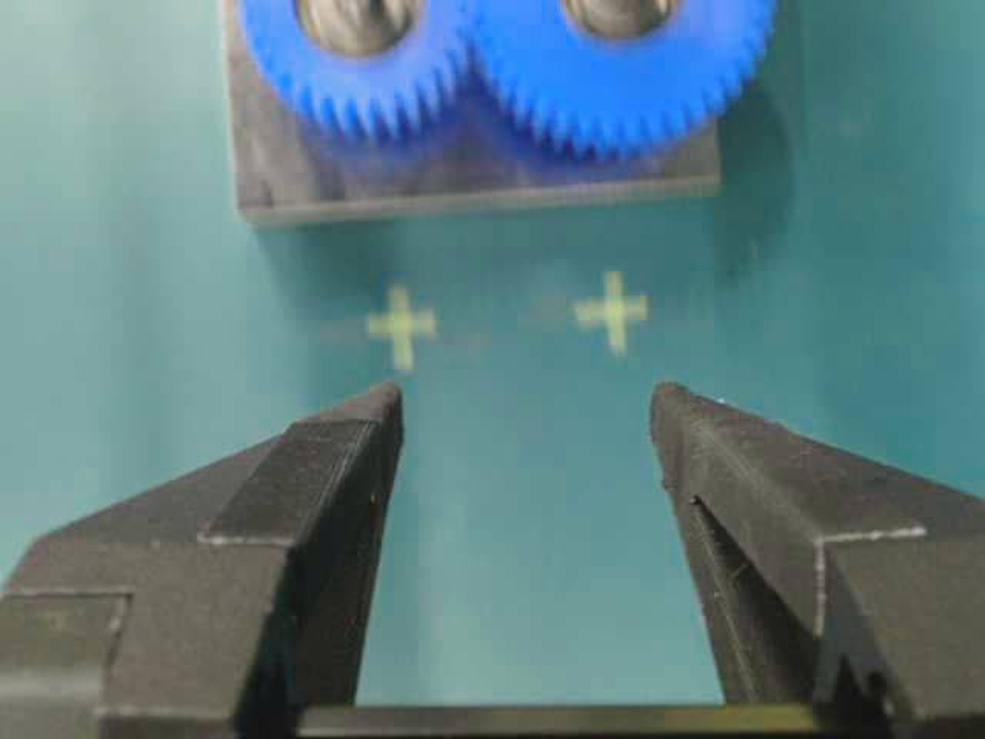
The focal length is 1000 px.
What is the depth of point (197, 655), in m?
0.078
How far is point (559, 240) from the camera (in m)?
0.330
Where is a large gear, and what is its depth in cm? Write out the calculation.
Pixel: (590, 93)
Endpoints: (485, 79), (747, 79)
Apparent span = 747 - 485 = 262 px
Real span: about 7.1 cm
Distance = focal length * real span / apparent span = 1000 * 7.1 / 262 = 27.1 cm
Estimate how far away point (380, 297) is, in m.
0.328
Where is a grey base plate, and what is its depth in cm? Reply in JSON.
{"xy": [299, 176], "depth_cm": 30.1}
